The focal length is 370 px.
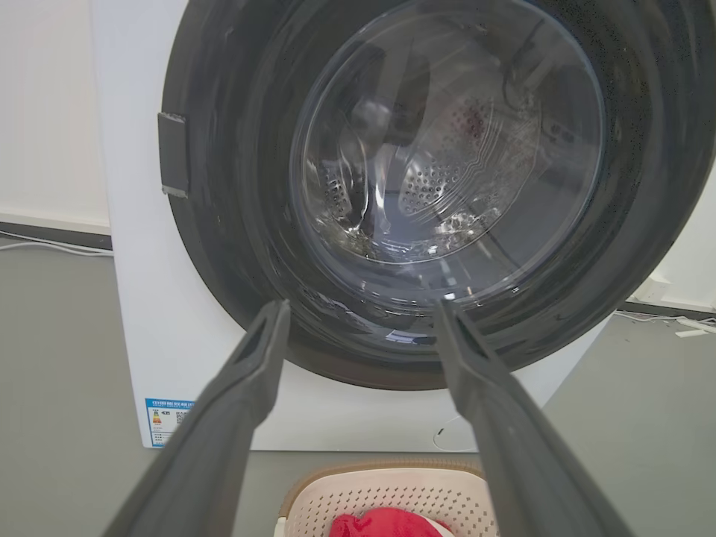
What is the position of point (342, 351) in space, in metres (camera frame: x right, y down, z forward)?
(-0.018, 0.093, 0.409)

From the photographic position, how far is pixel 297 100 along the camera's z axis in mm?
287

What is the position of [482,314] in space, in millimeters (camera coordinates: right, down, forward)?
(144, 54, 419)

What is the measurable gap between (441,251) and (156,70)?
31.5 centimetres

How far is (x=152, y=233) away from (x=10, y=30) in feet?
2.877

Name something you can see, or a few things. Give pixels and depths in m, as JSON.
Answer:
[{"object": "laundry basket", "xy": [390, 496], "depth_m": 0.460}]

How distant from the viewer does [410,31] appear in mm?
276

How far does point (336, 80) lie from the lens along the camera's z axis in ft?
0.953

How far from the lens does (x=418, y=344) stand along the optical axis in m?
0.417

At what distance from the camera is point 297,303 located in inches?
14.77

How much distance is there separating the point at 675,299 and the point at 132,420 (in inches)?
58.53

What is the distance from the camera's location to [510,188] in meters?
0.385

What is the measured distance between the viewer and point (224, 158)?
11.31 inches

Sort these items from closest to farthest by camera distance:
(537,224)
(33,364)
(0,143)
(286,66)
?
(286,66), (537,224), (33,364), (0,143)

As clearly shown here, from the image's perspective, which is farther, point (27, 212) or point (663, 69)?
point (27, 212)

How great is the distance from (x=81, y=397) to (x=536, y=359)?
0.702 m

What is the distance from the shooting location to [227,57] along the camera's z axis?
24.9 cm
